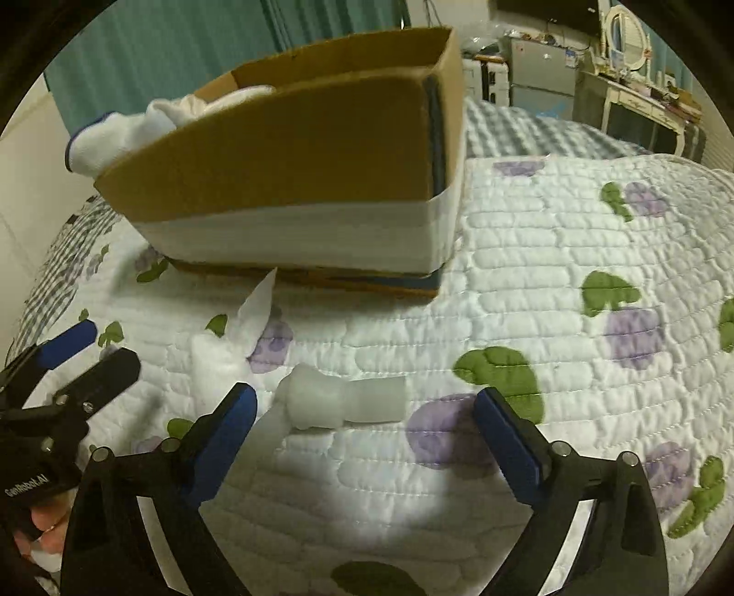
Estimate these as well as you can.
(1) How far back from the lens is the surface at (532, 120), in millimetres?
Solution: 236 mm
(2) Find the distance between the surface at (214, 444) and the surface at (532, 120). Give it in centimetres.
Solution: 39 cm
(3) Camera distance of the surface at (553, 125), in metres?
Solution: 0.23 m
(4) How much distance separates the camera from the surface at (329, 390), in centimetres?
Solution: 11 cm
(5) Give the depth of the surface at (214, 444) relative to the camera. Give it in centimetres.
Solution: 7 cm
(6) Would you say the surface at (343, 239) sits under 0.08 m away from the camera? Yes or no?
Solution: No
